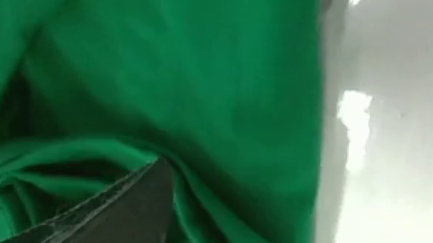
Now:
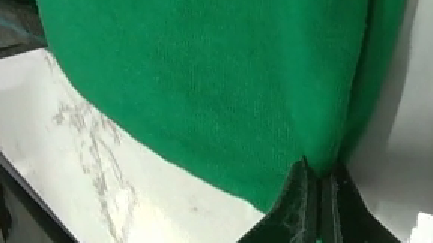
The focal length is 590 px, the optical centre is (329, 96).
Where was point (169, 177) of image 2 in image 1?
out of view
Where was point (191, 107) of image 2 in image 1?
out of view
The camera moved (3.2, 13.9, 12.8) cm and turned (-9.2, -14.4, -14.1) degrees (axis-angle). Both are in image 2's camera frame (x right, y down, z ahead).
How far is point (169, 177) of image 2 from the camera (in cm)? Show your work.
Match in image 1: out of view, so can't triangulate
Estimated depth ≈ 22.3 cm
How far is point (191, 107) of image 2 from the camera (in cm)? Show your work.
Match in image 1: out of view, so can't triangulate
Estimated depth ≈ 17.4 cm
